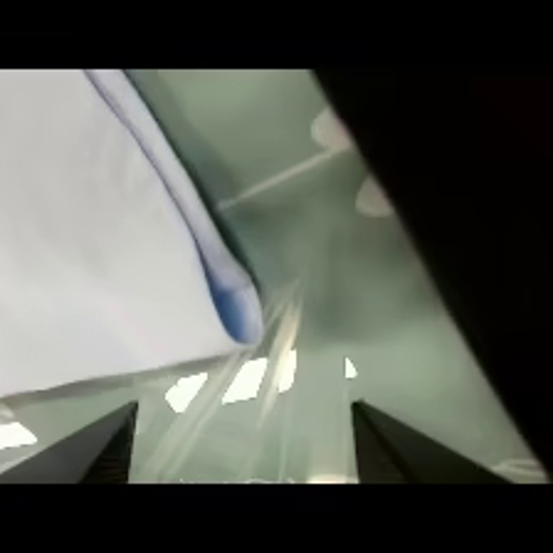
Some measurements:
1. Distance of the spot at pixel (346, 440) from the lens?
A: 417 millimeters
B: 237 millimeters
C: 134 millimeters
B
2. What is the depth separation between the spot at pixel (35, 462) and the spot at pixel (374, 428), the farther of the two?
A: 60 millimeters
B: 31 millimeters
B
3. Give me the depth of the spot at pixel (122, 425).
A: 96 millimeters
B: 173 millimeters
B
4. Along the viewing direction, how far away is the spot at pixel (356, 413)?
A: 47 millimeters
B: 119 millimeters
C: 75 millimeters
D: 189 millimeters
D
